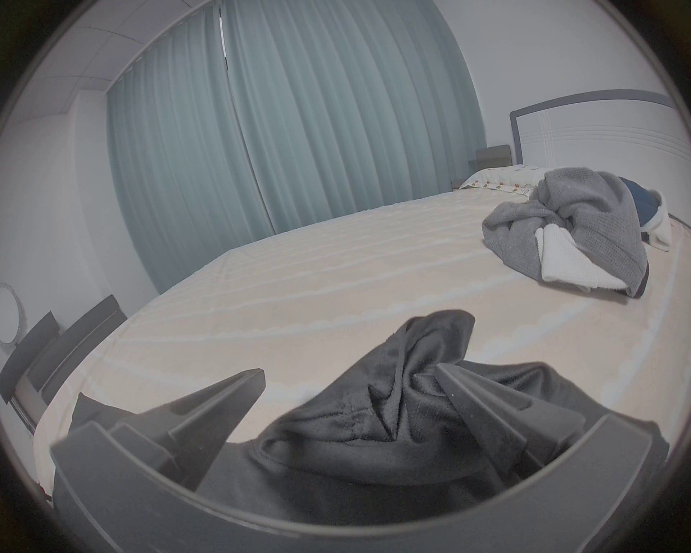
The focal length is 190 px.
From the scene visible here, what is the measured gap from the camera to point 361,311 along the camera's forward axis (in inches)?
7.62

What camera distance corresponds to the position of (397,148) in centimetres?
107.0

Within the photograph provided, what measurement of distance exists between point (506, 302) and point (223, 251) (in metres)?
1.73

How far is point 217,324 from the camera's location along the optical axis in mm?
245

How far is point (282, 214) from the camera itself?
124.5cm

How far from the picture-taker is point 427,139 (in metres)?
1.04

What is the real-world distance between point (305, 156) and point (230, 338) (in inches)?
48.88

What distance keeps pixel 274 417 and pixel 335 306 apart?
0.432 feet

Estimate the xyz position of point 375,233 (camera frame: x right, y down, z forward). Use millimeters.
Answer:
(75, -107, 458)

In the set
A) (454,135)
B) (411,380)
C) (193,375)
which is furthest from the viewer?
(454,135)

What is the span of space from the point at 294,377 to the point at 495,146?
164.3 centimetres

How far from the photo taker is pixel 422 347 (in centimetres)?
10.9

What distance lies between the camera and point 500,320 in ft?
0.42

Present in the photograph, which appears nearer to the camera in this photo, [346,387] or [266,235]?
[346,387]

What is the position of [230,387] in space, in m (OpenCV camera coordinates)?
(-0.048, 0.046, 0.064)

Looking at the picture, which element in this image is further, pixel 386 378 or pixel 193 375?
pixel 193 375

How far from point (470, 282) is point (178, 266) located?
7.273 ft

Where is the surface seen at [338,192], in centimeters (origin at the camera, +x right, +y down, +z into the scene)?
(-4.2, -56.5, 118.7)

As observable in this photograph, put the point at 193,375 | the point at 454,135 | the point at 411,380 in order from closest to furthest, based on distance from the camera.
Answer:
the point at 411,380
the point at 193,375
the point at 454,135

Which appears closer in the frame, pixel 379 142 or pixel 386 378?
pixel 386 378

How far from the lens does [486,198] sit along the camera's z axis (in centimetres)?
55.4

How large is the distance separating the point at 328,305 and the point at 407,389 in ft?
0.47

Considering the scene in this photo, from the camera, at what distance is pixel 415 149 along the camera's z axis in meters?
1.08
